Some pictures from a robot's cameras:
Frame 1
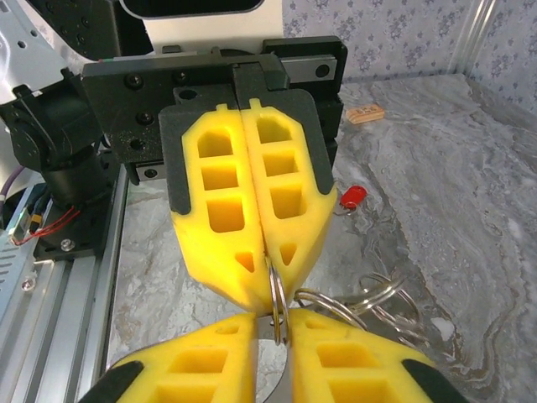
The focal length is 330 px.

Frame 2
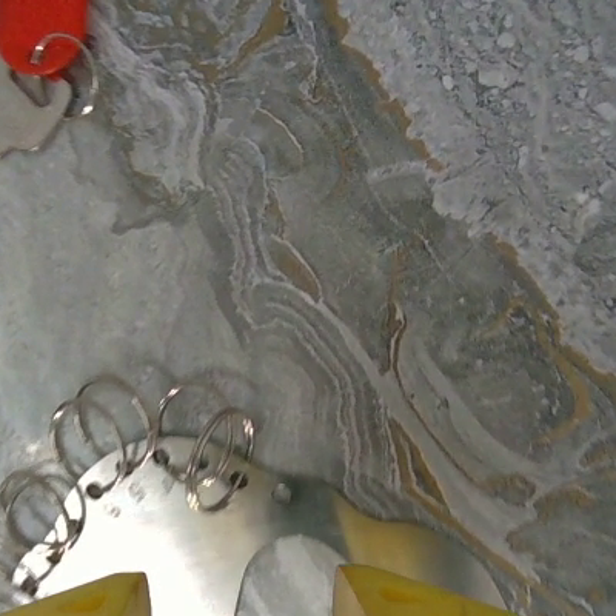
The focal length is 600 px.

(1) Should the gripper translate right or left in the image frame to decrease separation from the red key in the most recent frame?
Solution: left
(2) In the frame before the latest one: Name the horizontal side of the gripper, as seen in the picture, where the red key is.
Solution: right
